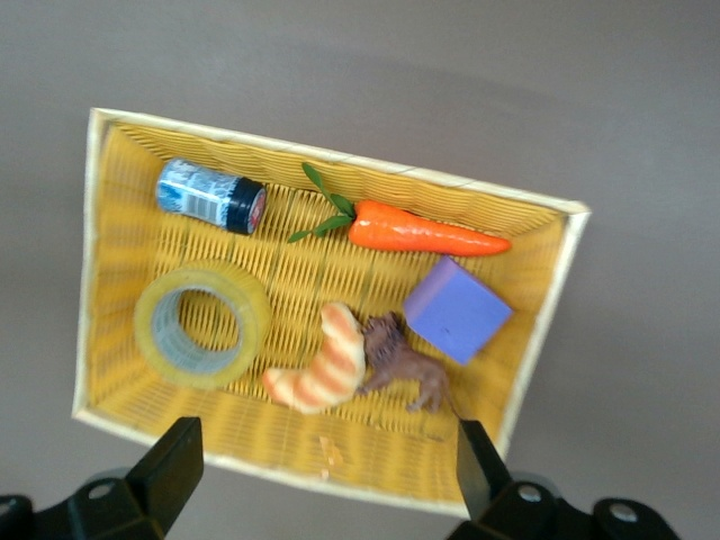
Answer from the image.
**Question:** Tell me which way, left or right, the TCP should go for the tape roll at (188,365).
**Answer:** left

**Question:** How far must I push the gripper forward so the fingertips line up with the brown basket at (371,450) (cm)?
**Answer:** about 24.2 cm

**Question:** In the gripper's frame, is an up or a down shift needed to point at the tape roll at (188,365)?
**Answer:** down

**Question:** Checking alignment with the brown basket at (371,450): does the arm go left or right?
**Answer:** right

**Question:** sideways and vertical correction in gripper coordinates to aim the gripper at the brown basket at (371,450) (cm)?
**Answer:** 2.2 cm to the right, 14.2 cm down

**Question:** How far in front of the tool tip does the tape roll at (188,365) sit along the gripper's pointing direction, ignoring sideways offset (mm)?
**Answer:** about 232 mm

